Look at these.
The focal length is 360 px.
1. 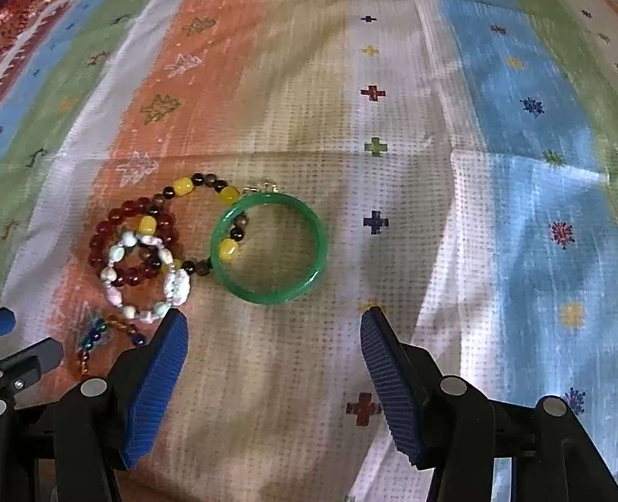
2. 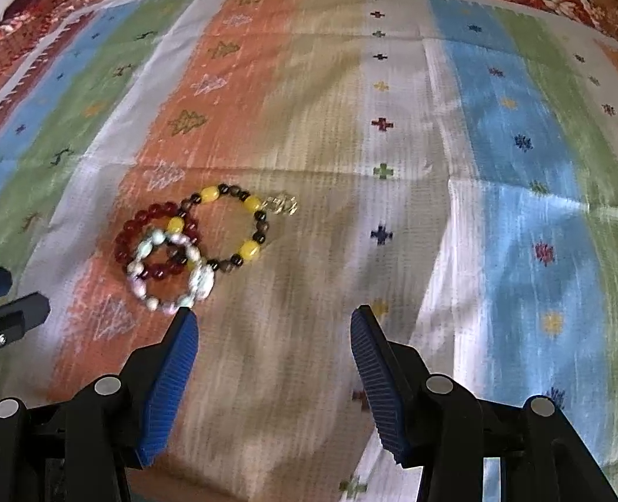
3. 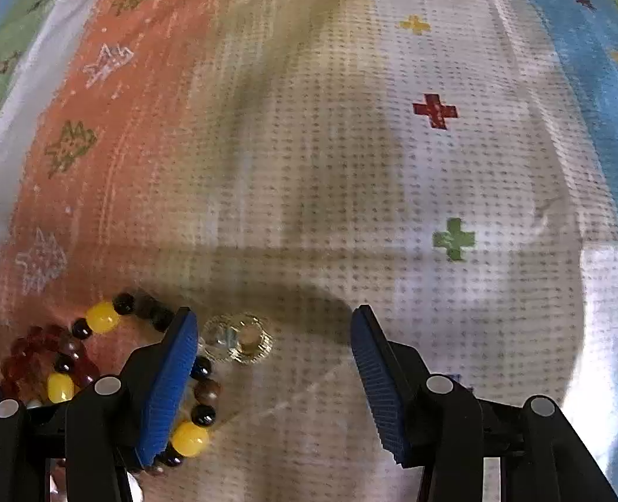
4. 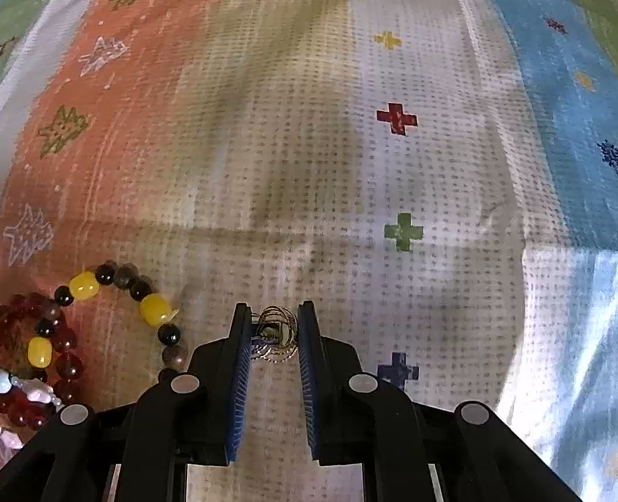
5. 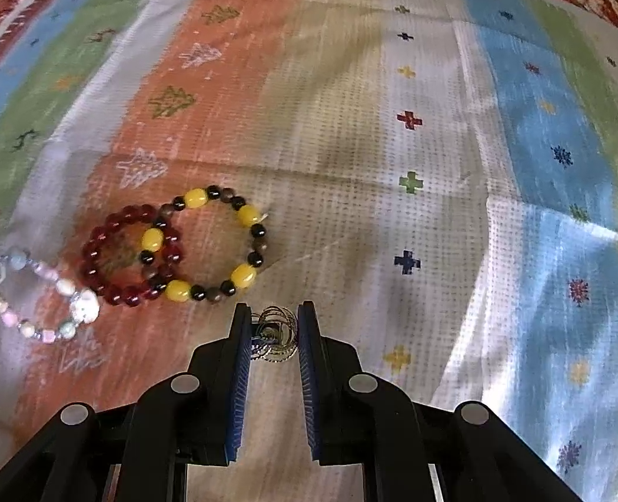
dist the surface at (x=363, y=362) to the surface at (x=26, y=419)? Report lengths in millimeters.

223 millimeters

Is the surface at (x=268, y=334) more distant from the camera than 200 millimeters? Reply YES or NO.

NO

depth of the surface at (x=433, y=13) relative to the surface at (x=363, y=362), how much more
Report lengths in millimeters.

124 millimeters

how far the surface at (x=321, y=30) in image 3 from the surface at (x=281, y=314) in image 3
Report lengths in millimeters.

141 millimeters

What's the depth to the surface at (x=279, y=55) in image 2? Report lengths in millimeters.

376 millimeters

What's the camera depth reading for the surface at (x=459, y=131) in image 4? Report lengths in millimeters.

161 millimeters

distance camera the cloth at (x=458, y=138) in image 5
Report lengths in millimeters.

249 millimeters

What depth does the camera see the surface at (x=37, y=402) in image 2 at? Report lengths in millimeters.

205 millimeters

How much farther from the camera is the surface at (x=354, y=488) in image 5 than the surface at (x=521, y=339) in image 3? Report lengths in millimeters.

51 millimeters

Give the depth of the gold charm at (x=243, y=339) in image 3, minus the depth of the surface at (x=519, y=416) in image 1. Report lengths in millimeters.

55 millimeters

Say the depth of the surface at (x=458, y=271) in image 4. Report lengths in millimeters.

142 millimeters

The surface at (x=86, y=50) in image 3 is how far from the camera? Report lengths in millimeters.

188 millimeters

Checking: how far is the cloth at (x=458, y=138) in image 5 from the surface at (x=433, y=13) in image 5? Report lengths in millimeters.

188 millimeters

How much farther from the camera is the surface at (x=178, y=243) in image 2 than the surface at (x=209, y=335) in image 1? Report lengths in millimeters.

38 millimeters

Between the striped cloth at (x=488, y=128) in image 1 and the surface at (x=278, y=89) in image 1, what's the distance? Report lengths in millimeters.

175 millimeters

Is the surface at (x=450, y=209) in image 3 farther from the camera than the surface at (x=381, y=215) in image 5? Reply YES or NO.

NO

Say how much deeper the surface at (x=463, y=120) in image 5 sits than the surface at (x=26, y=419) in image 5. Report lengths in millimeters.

90 millimeters

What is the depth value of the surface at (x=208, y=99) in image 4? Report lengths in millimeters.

170 millimeters

